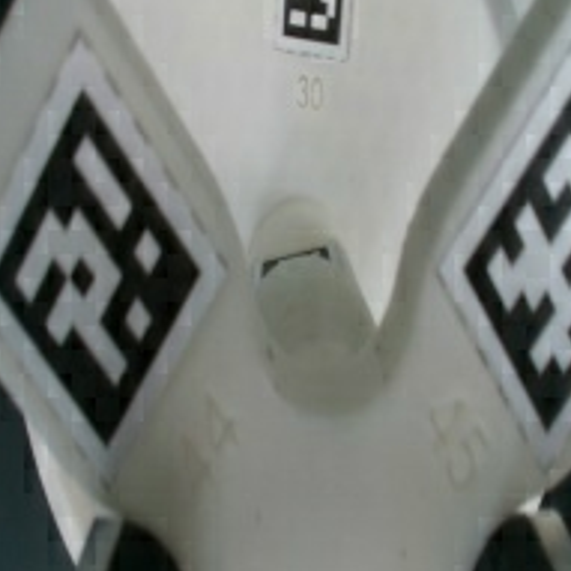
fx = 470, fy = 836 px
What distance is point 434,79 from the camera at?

Looks like 16.6 cm.

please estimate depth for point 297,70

Somewhere near 16.5 cm.

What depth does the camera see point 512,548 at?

That's 7.2 cm.

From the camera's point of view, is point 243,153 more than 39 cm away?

No.

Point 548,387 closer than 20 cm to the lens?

Yes.

